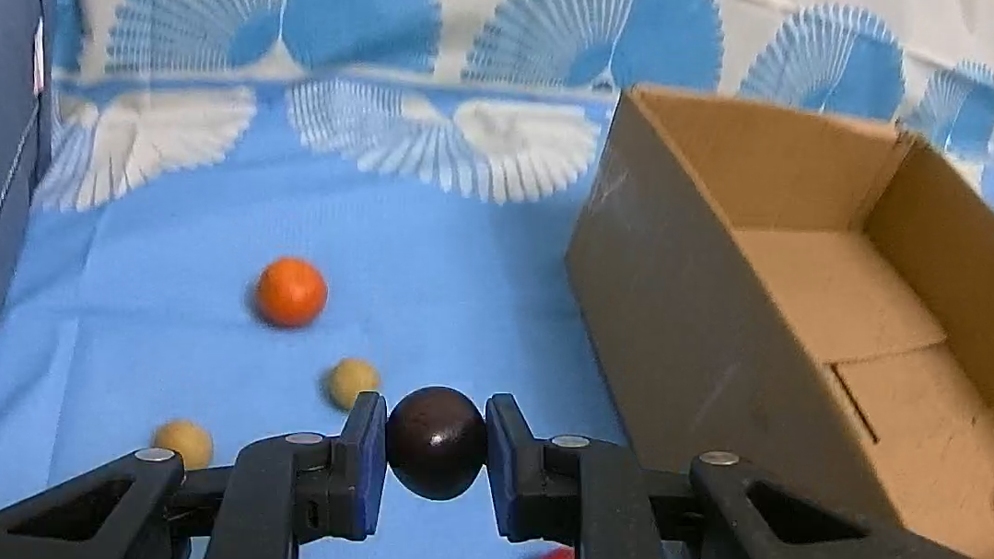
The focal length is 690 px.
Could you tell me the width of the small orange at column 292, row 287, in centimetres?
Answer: Approximately 3.9 cm
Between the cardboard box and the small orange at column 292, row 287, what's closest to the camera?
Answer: The small orange
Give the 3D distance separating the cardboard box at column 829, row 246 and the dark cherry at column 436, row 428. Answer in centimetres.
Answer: Approximately 46.8 cm
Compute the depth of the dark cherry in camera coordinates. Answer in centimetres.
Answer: Approximately 13.6 cm
